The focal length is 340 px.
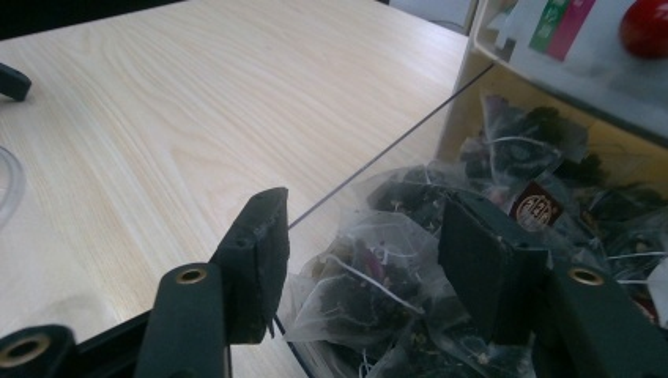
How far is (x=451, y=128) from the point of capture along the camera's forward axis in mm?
175

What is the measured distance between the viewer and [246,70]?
1.093 feet

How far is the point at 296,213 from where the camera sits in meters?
0.217

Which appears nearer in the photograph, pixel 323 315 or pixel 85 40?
pixel 323 315

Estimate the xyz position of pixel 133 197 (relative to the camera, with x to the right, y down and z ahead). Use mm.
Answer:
(-130, 6, 221)

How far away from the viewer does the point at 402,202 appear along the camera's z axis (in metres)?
0.153

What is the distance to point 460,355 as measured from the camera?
114mm

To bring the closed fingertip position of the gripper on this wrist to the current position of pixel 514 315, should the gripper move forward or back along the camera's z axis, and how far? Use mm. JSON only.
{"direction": "back", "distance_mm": 40}

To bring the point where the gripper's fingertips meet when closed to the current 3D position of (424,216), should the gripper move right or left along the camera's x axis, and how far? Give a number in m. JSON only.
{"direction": "right", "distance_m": 0.030}

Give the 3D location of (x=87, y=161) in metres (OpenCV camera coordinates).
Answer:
(-0.175, -0.019, 0.242)

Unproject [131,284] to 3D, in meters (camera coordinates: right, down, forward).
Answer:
(-0.107, 0.051, 0.181)

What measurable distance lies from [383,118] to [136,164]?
192mm

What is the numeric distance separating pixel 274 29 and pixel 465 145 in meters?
0.311

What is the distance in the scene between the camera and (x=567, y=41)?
11.0 cm

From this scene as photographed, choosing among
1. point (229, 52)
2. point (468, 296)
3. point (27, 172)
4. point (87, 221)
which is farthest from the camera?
point (229, 52)

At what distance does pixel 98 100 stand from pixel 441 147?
287mm

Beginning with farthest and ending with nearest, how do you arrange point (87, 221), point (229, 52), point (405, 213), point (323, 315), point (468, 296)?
point (229, 52), point (87, 221), point (405, 213), point (323, 315), point (468, 296)

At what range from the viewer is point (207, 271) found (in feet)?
0.223

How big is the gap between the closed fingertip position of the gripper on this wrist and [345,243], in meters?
0.034

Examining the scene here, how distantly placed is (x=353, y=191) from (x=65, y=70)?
0.337 m

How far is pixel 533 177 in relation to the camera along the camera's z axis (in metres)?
0.149

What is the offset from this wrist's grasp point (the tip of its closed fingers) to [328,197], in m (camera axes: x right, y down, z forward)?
(-0.012, -0.001, 0.107)

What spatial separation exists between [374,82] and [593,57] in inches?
9.09

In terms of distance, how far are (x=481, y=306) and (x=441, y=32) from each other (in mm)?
408

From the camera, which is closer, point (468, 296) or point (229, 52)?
point (468, 296)

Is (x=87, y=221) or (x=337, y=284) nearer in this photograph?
(x=337, y=284)

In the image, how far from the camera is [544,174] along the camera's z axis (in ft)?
0.494
